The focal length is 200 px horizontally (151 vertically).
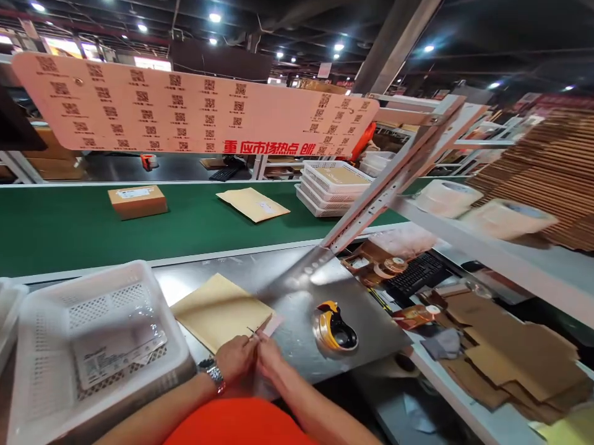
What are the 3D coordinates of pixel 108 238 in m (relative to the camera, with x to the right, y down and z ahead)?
(-1.186, 0.135, 0.996)

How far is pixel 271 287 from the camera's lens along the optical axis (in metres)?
0.829

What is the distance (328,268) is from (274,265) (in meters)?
0.268

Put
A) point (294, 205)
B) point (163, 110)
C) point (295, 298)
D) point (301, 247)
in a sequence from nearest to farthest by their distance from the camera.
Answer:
point (163, 110), point (295, 298), point (301, 247), point (294, 205)

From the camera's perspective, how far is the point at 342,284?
960 mm

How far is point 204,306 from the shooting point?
56.1 centimetres

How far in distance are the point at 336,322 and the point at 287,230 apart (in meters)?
0.606

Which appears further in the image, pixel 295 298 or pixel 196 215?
pixel 196 215

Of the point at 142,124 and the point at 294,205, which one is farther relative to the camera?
the point at 294,205

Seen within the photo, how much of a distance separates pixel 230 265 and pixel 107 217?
0.932 m

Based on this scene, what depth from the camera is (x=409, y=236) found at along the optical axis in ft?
3.846

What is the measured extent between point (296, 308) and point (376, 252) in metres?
0.579

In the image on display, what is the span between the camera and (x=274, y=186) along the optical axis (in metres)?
1.534

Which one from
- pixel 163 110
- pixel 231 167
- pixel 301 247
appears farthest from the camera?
pixel 231 167

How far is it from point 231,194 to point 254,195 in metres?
0.150

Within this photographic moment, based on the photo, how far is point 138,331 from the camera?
0.495 m

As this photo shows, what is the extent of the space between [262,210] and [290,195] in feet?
1.331

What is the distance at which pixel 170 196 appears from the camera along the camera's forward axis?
3.793ft

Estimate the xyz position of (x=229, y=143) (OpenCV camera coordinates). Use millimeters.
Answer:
(-134, -214, 374)

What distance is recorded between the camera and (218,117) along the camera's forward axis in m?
0.323

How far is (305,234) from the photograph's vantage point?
1135mm

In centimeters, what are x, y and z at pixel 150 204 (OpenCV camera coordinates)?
(-75.4, -12.7, 86.6)

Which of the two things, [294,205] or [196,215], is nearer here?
[196,215]
